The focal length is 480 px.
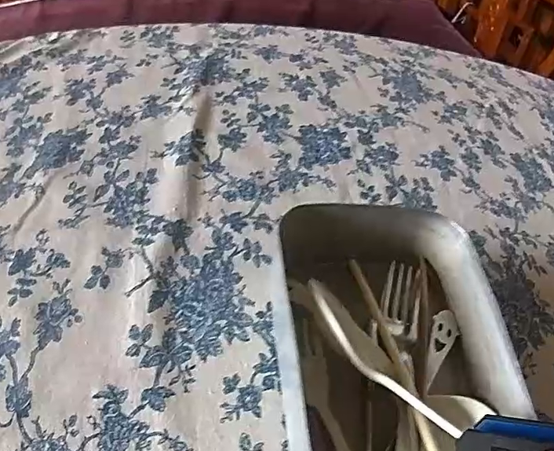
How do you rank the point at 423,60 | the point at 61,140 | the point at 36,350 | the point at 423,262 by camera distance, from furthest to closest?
the point at 423,60
the point at 61,140
the point at 423,262
the point at 36,350

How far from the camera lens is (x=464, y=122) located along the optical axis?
1.682 ft

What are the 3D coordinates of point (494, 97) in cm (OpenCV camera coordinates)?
(28.2, -18.3, 58.3)

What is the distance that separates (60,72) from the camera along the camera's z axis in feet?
1.63

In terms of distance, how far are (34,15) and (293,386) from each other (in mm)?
1071

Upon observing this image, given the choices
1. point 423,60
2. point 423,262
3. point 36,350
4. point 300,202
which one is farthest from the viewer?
point 423,60

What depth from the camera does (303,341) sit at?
0.26m

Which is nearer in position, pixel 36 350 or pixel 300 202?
pixel 36 350

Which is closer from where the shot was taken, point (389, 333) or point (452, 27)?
point (389, 333)

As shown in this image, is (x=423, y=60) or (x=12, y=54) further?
(x=423, y=60)

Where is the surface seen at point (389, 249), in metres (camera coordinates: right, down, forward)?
(0.075, 0.014, 0.316)

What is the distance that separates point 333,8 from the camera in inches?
40.78

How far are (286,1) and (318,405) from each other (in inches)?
39.50

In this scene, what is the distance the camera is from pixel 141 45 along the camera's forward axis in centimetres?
55.4

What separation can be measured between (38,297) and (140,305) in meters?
0.07

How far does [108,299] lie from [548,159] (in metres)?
0.49

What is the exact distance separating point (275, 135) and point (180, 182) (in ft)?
0.35

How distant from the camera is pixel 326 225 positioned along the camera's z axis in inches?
11.74

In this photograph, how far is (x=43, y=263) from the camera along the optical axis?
30.4cm

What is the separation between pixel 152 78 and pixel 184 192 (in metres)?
0.20

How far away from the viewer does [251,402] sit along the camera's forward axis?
0.25 metres

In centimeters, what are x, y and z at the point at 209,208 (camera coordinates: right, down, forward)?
(-4.9, -1.3, 35.5)

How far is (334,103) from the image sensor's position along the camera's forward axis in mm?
489
